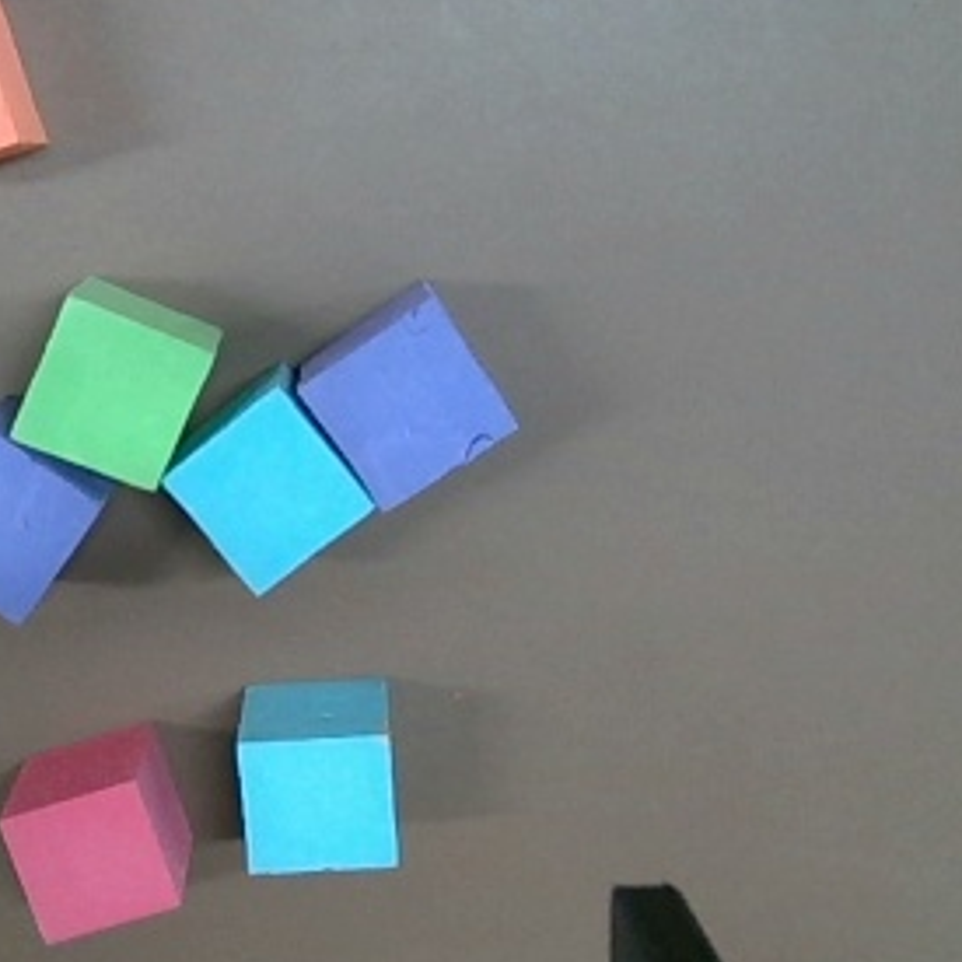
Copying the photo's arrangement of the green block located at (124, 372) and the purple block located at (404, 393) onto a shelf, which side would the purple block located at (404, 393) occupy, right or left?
Right
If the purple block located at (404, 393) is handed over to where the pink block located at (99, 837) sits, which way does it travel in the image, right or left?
Left
